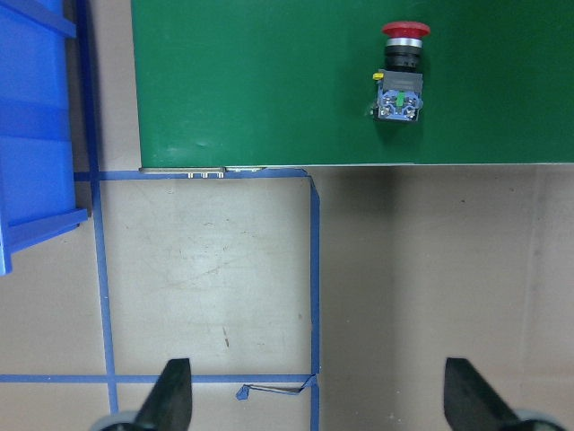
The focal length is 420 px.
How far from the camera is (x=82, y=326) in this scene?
0.483m

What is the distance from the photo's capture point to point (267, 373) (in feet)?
1.604

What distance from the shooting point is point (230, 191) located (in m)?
0.456

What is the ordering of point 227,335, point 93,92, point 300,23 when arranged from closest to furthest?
1. point 300,23
2. point 93,92
3. point 227,335

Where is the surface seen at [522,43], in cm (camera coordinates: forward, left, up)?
(36.1, -20.3, 15.1)

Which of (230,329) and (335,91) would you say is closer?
(335,91)

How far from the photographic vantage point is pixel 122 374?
1.614 feet

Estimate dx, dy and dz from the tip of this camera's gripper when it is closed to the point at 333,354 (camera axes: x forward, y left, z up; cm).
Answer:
(32.4, -3.9, -10.2)

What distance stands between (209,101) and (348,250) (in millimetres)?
217

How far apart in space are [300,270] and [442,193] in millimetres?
178

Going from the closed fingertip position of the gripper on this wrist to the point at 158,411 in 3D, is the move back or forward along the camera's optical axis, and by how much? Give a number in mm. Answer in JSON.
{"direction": "back", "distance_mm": 49}

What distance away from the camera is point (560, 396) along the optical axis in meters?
0.489

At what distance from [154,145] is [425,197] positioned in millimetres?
284

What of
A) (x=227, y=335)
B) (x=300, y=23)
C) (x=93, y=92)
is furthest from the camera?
(x=227, y=335)

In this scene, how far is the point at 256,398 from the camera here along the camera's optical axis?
494mm

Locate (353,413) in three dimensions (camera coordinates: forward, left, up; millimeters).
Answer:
(495, -77, -234)

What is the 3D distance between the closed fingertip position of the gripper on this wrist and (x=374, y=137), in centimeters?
25.8

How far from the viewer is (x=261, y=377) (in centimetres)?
48.9

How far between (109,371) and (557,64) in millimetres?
562

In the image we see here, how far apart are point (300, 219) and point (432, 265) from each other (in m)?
0.157

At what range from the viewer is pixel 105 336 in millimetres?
485

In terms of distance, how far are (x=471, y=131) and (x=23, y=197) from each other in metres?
0.401

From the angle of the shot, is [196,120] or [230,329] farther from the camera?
[230,329]

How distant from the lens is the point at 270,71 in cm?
36.8

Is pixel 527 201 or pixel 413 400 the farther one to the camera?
pixel 413 400

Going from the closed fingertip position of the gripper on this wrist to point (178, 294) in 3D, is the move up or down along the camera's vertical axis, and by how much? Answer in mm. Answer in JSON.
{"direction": "down", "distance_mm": 31}

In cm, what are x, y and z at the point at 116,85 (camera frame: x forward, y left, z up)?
(43.9, 18.3, 13.9)
